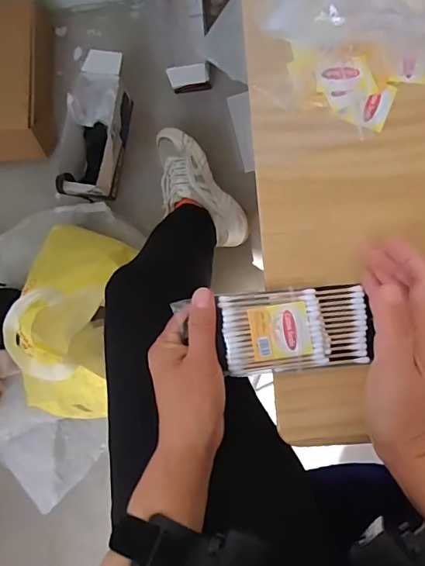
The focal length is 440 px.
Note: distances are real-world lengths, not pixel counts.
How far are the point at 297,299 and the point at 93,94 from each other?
2.288 ft

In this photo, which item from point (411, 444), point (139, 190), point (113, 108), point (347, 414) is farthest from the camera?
point (139, 190)

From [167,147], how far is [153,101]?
0.15 meters

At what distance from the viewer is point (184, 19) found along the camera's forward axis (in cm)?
95.2

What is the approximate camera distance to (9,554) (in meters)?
1.00

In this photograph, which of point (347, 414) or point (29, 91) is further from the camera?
point (29, 91)

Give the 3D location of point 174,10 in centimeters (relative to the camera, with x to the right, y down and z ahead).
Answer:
(-8.3, -58.7, 94.1)

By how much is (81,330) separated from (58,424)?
1.003ft

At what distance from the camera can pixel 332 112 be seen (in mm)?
349

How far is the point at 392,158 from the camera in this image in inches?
13.24

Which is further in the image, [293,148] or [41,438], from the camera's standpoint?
[41,438]

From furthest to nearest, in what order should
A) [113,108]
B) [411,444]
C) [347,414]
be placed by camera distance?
1. [113,108]
2. [347,414]
3. [411,444]

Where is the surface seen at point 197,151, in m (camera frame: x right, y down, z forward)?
(-0.029, -0.248, 0.824)

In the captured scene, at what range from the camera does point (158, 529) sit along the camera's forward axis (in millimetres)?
271

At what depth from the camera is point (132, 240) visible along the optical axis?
85.8 centimetres

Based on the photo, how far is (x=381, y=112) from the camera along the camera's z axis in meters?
0.34

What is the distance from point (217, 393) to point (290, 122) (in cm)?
21.8

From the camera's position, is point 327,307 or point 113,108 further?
point 113,108

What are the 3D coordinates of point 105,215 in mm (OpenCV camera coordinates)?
(-207, -129, 842)

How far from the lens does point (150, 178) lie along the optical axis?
3.062ft

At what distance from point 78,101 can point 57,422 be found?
24.98 inches

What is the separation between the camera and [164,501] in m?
0.28

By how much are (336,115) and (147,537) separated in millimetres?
332
